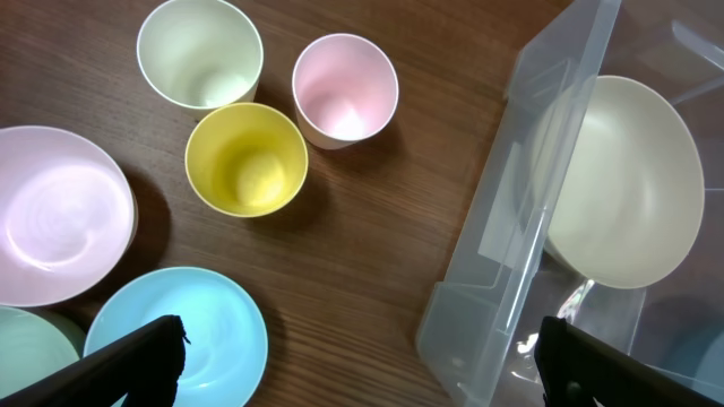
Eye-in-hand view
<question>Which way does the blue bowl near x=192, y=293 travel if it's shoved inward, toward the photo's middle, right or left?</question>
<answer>right</answer>
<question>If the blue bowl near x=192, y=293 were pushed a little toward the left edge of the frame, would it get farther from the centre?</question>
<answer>yes</answer>
